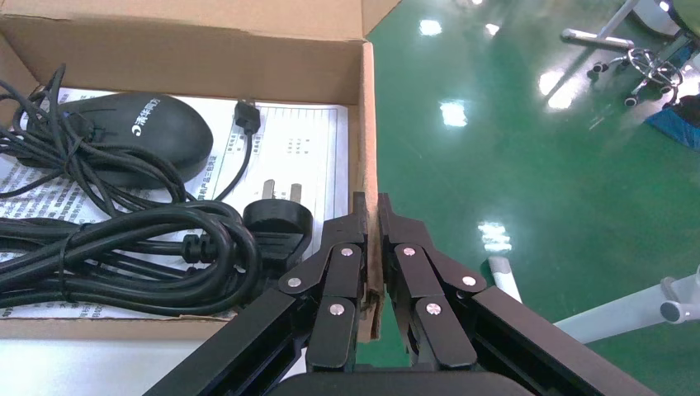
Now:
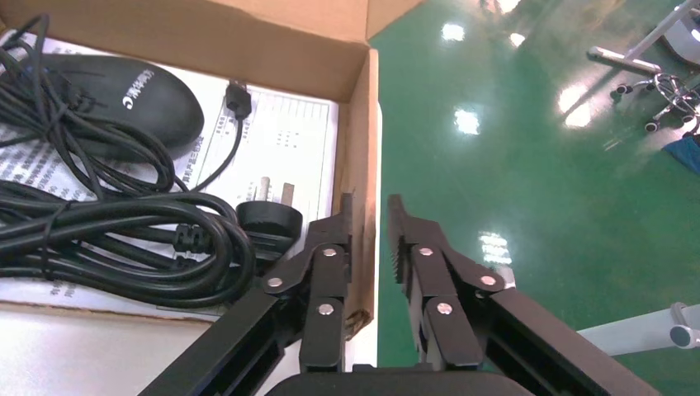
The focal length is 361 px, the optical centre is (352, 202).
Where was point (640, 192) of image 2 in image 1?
[627, 167]
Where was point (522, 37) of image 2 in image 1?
[496, 27]
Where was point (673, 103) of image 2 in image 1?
[649, 76]
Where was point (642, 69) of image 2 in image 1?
[616, 46]
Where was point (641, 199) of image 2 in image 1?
[629, 174]
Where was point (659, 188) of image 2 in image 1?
[646, 161]
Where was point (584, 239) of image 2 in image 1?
[577, 220]
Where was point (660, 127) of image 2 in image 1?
[639, 101]
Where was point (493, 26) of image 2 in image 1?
[467, 19]
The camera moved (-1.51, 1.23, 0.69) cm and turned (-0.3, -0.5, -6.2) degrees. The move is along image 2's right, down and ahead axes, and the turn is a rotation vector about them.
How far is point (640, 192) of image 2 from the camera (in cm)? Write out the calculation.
Match in image 1: (627, 167)
Lens distortion: small
With the camera's turn undone = (627, 167) rotated by (0.3, 0.5, 6.2) degrees = (634, 195)
Parallax in x = 634 − 640 = -6 px, too small to triangulate
Depth ≈ 128.3 cm
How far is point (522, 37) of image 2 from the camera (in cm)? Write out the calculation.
Match in image 1: (496, 27)
Lens distortion: small
With the camera's turn undone = (496, 27) rotated by (0.3, 0.5, 6.2) degrees = (518, 41)
Parallax in x = 518 − 522 = -4 px, too small to triangulate
Depth ≈ 150.1 cm
